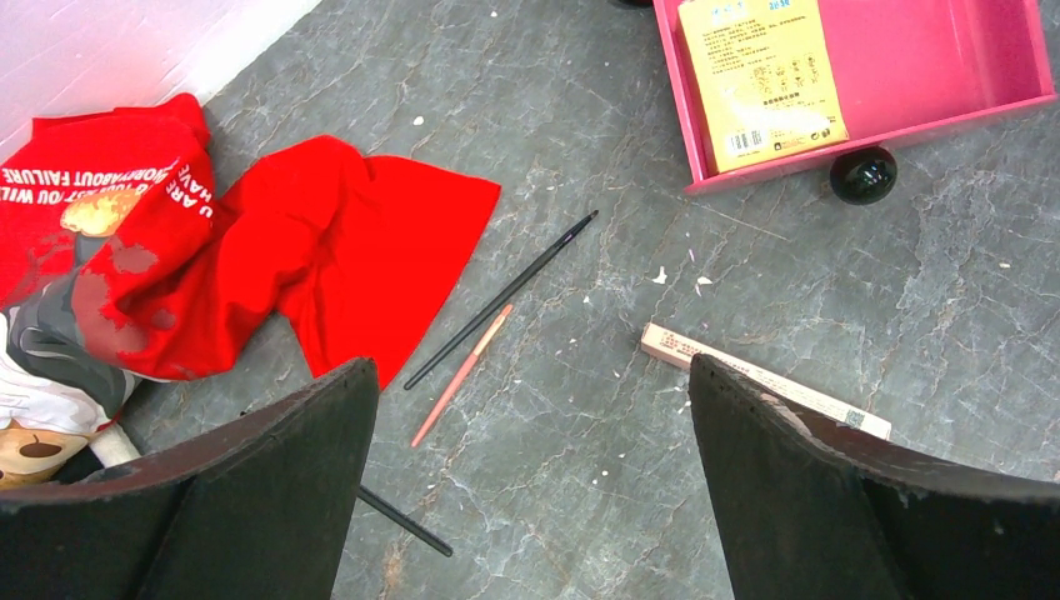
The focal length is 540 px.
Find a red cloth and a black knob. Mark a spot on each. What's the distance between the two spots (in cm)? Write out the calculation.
Red cloth: pixel (336, 240), depth ≈ 36.4 cm
Black knob: pixel (863, 175), depth ≈ 27.0 cm
Gap in the image plane ≈ 30.0 cm
Depth gap = 36.4 - 27.0 = 9.4 cm
Straight-line distance = sqrt(gap in the image plane^2 + depth gap^2) = sqrt(30.0^2 + 9.4^2) = 31.4 cm
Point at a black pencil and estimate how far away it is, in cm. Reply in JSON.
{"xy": [539, 263], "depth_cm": 33.7}
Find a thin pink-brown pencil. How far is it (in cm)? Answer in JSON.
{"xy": [498, 321], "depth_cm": 33.4}
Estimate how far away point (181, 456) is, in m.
0.083
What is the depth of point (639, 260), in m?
0.329
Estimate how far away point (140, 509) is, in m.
0.060
